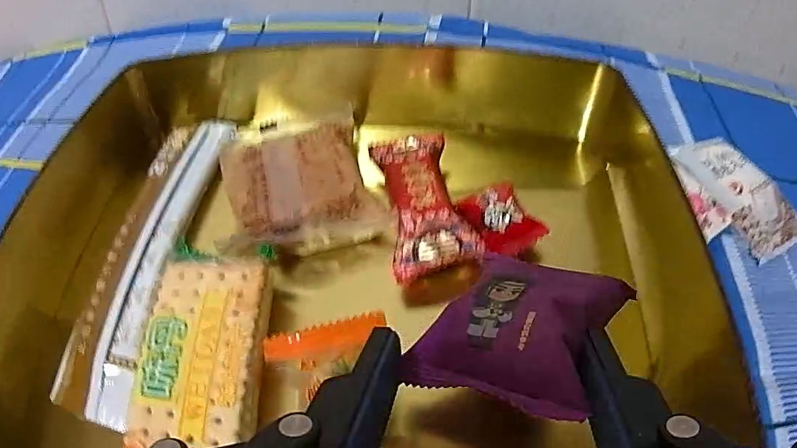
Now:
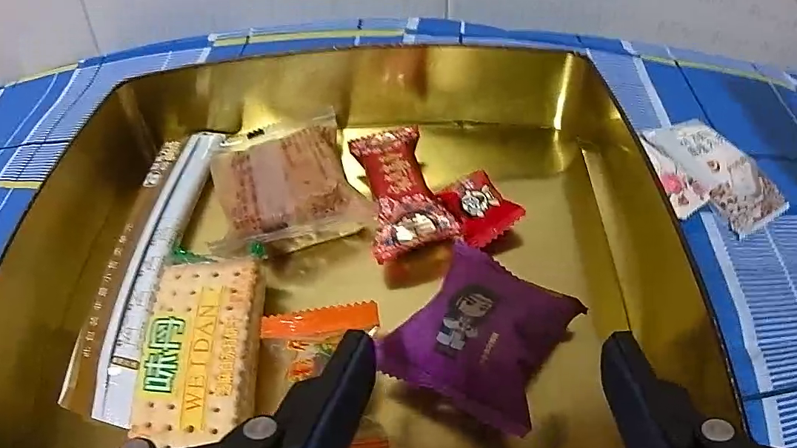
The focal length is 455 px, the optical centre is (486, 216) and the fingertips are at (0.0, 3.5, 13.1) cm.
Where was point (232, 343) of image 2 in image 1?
[237, 351]
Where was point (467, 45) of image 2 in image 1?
[491, 49]
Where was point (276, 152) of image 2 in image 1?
[291, 149]
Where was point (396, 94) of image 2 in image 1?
[416, 94]
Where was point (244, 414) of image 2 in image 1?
[247, 425]
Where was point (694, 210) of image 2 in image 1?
[717, 232]
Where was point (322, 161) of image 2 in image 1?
[338, 162]
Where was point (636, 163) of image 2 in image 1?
[664, 179]
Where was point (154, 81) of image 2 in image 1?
[165, 65]
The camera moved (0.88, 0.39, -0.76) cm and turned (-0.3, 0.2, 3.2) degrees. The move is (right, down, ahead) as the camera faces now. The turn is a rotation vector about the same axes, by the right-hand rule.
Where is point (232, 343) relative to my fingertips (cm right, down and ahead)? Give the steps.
Match in image 1: (237, 351)
Lens distortion: too large to triangulate
Depth by eye ≈ 14.3 cm
Right of the camera ≈ -9.2 cm
Down from the camera ≈ 4.7 cm
From the fingertips = (right, down, depth) − fingertips = (-9.2, 4.7, 14.3) − (0.0, 3.5, 13.1) = (-9.2, 1.2, 1.2) cm
If I closed now, would that point be between the fingertips? no
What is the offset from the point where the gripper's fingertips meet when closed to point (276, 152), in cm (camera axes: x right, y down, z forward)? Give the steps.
Match in image 1: (291, 149)
Lens distortion: too large to triangulate
Depth by eye ≈ 20.6 cm
Right of the camera ≈ -10.3 cm
Down from the camera ≈ -3.2 cm
From the fingertips = (right, down, depth) − fingertips = (-10.3, -3.2, 20.6) − (0.0, 3.5, 13.1) = (-10.3, -6.7, 7.5) cm
If I closed now, would that point be between the fingertips? no
